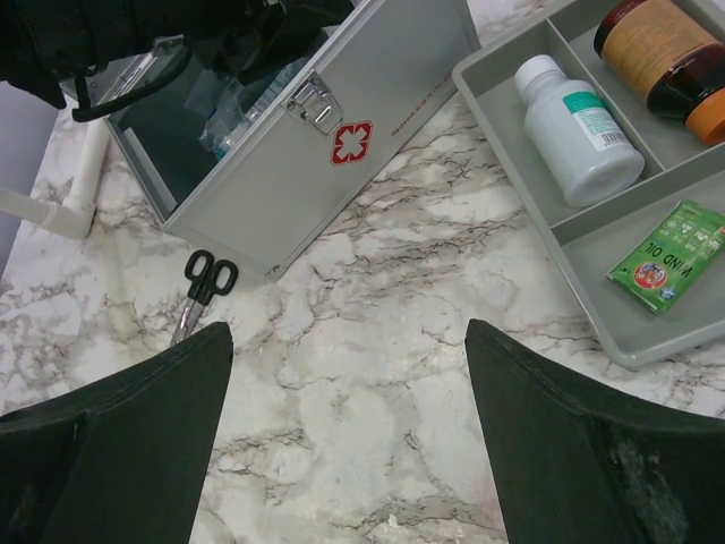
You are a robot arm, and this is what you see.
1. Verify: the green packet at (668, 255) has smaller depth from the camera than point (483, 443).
yep
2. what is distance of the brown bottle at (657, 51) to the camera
25.0 cm
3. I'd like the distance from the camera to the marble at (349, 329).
34.0 cm
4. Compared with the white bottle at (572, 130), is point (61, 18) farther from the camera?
nope
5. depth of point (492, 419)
12.1 cm
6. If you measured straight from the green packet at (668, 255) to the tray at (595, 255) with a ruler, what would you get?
4.3 cm
